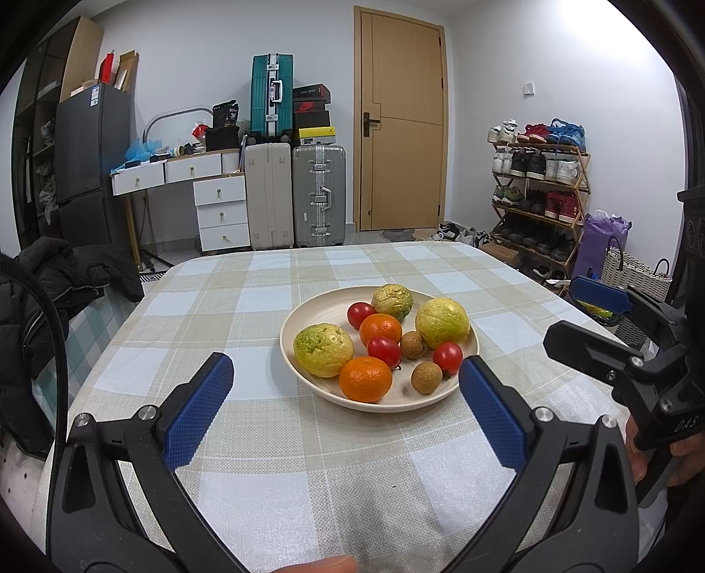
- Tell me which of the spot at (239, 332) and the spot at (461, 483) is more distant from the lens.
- Looks like the spot at (239, 332).
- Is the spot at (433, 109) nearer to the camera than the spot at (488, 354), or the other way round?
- Closer: the spot at (488, 354)
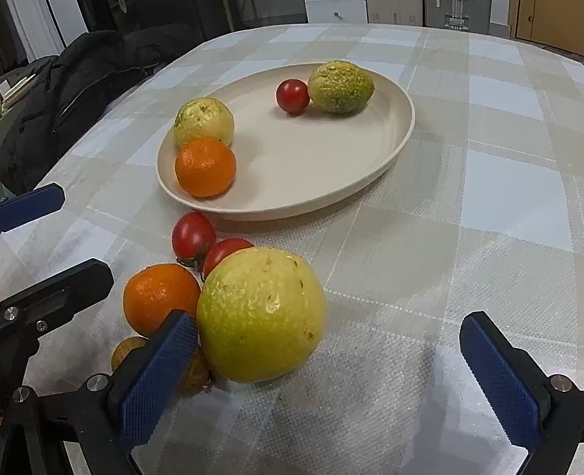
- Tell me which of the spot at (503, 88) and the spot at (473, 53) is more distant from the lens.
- Looks like the spot at (473, 53).
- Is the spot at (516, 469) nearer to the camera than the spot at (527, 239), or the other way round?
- Closer: the spot at (516, 469)
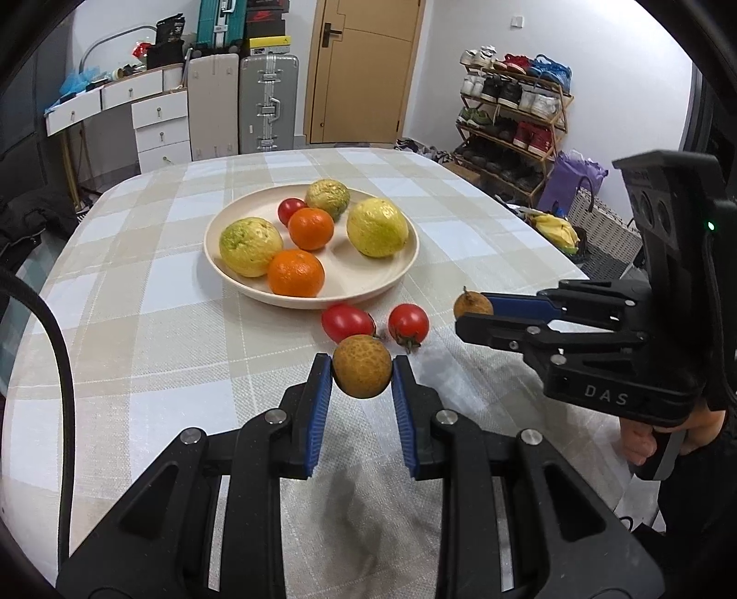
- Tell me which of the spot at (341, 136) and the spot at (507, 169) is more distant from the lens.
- Looks like the spot at (341, 136).
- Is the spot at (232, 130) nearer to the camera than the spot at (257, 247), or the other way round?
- Closer: the spot at (257, 247)
